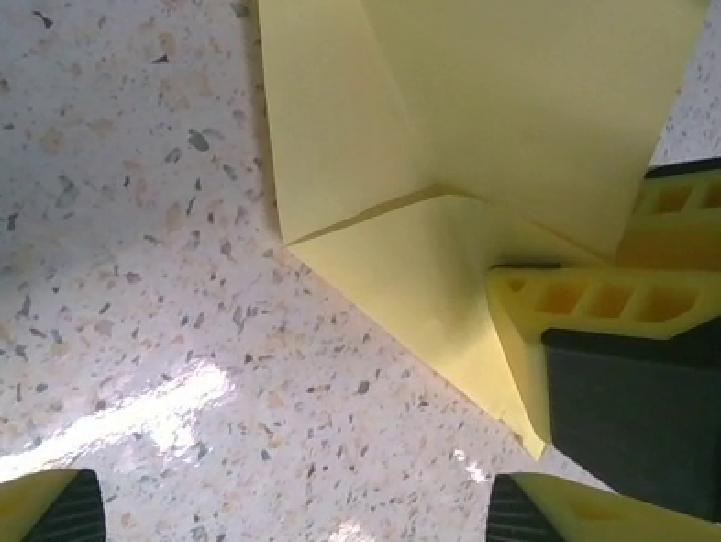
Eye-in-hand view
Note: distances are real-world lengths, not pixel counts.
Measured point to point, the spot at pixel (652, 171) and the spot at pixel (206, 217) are 4 in apart.
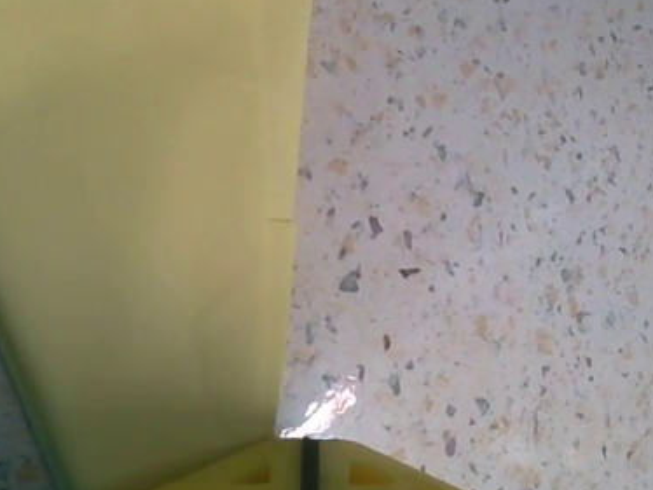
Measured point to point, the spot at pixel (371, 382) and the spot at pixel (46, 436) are 2 in apart.
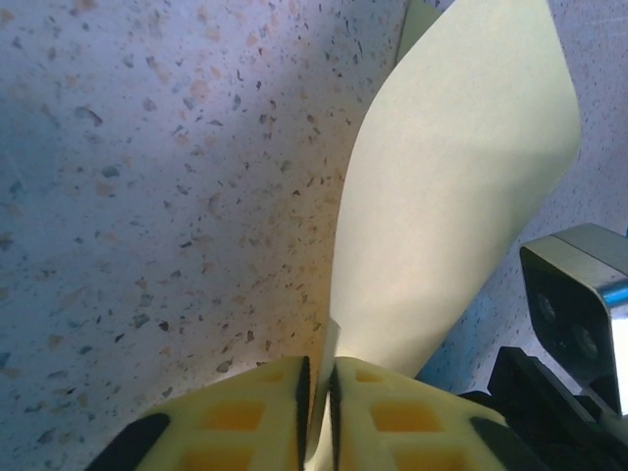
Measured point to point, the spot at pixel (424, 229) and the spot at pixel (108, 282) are 4 in apart.
